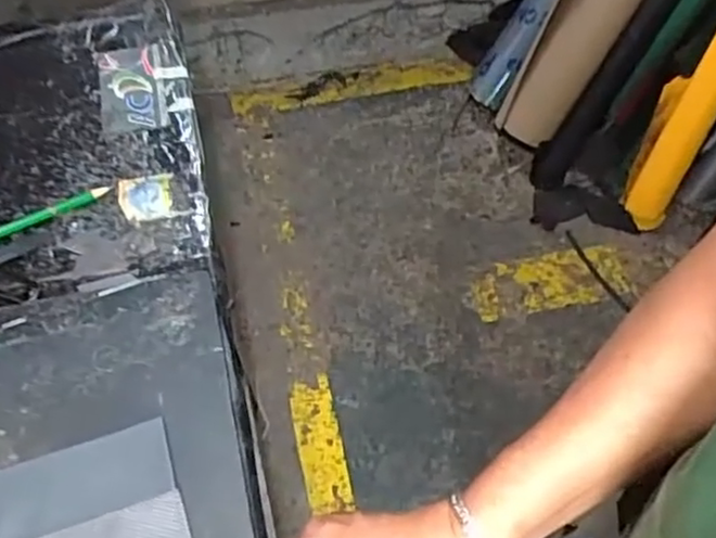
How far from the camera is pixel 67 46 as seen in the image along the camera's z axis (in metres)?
0.654

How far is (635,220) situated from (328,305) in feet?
2.421

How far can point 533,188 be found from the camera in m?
1.724

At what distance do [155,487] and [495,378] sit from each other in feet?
3.577

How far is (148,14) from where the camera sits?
67.2 cm

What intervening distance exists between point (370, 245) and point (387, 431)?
45.1cm

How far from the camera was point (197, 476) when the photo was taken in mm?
427

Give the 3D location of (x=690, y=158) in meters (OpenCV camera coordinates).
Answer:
(0.727, -0.241, 1.557)

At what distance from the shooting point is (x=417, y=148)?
177.3 cm

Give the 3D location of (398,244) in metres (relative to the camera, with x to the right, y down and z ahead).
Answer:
(0.093, -0.056, 1.636)

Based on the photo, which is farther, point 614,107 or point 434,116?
point 434,116

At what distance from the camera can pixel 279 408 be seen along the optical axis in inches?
54.33

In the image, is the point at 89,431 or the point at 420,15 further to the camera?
the point at 420,15

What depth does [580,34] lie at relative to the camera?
1.657 meters

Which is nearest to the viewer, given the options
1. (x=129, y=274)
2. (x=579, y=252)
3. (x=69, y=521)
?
(x=69, y=521)

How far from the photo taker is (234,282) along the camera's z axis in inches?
61.36

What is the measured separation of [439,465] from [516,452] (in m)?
1.003

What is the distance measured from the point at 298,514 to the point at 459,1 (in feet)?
4.265

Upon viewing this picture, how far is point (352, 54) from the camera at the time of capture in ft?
6.413

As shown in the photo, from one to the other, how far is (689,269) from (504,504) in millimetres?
152

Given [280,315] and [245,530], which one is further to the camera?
[280,315]

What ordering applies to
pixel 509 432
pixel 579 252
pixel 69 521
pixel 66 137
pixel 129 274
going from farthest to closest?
pixel 579 252, pixel 509 432, pixel 66 137, pixel 129 274, pixel 69 521

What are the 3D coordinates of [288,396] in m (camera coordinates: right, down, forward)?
(-0.138, 0.252, 1.406)
